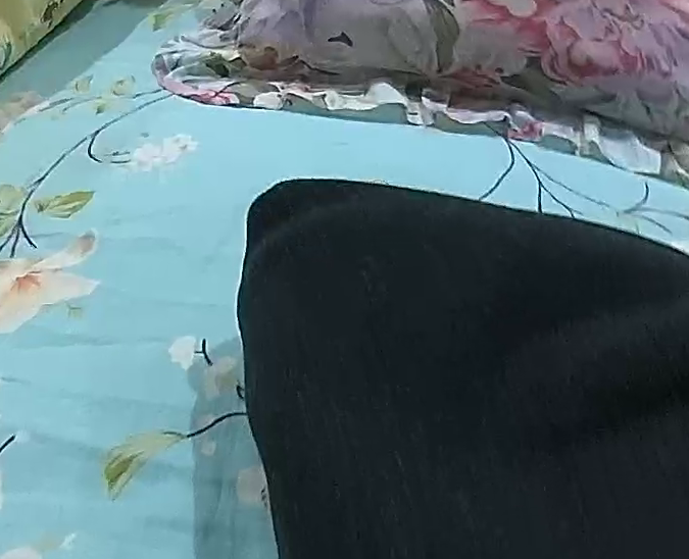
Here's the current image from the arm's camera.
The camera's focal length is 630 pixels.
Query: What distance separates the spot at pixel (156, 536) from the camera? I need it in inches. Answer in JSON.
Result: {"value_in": 6.5}
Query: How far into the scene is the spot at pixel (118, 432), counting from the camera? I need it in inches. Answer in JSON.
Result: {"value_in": 7.6}
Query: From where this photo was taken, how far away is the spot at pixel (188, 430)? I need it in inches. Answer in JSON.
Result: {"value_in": 7.7}
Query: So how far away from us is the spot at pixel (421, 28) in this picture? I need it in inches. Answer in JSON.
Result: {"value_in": 14.9}
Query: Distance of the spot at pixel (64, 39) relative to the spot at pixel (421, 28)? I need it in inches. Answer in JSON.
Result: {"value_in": 11.2}
